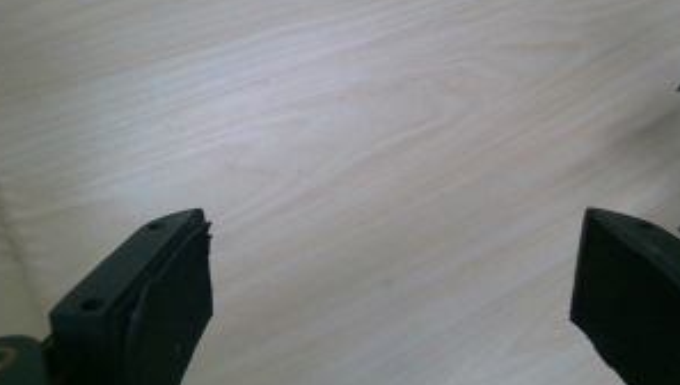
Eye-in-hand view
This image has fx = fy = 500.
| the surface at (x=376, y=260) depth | 11.8 inches |
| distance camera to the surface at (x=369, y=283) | 11.7 inches |
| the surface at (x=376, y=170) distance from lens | 12.0 inches |
